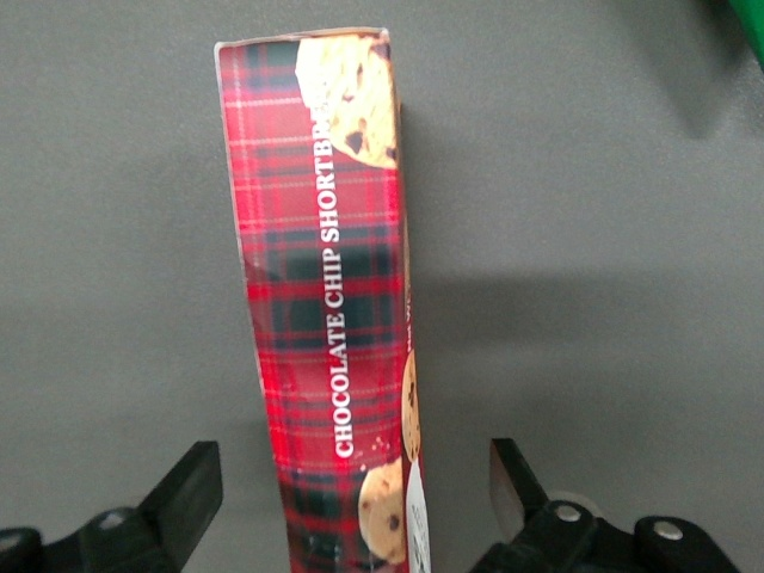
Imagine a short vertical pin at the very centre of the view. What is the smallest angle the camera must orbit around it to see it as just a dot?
About 10°.

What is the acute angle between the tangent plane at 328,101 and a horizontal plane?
About 2°.

